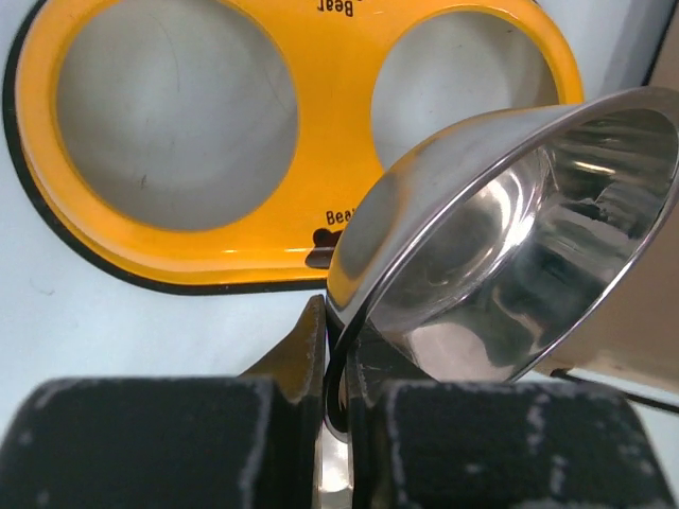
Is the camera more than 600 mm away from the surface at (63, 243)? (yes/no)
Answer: No.
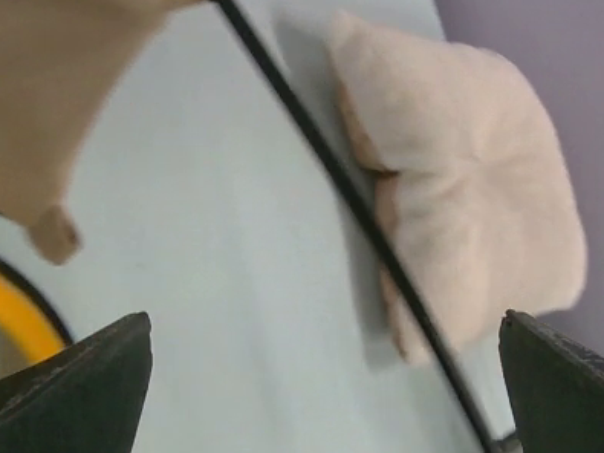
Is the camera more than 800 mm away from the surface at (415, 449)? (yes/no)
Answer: No.
